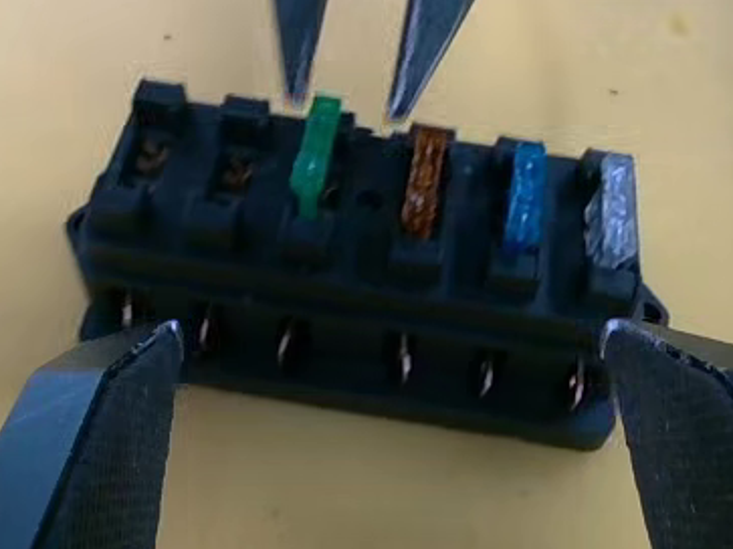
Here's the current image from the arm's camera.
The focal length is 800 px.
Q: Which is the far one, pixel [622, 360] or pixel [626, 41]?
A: Pixel [626, 41].
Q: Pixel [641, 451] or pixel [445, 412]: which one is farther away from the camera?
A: Pixel [445, 412].
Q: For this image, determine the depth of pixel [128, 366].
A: 7.9 cm.
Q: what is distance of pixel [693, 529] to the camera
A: 7.8 cm.
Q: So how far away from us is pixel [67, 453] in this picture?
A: 6.3 cm.
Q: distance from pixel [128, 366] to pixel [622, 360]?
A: 5.9 cm.
